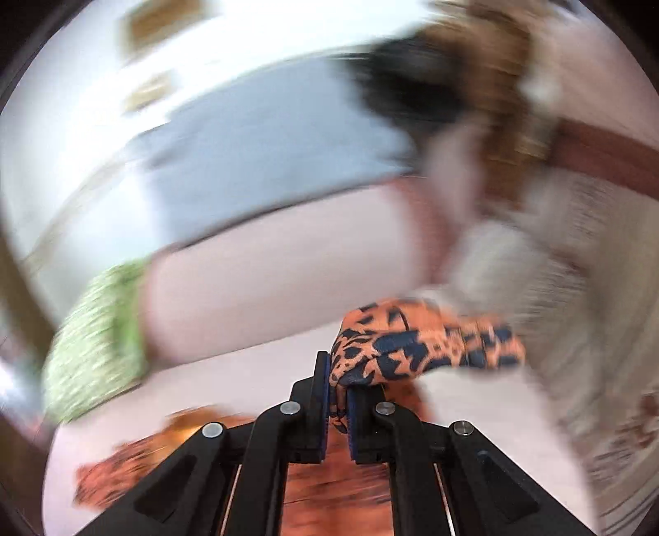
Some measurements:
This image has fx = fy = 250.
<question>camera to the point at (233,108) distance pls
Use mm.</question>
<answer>426 millimeters</answer>
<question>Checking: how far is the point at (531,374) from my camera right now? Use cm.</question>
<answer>27.0 centimeters</answer>
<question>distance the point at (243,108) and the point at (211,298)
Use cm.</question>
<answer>42.1 centimeters</answer>
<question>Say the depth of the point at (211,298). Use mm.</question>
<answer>472 millimeters</answer>
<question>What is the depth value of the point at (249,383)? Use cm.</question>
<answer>43.3 centimeters</answer>
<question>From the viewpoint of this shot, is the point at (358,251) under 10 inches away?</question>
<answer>No</answer>
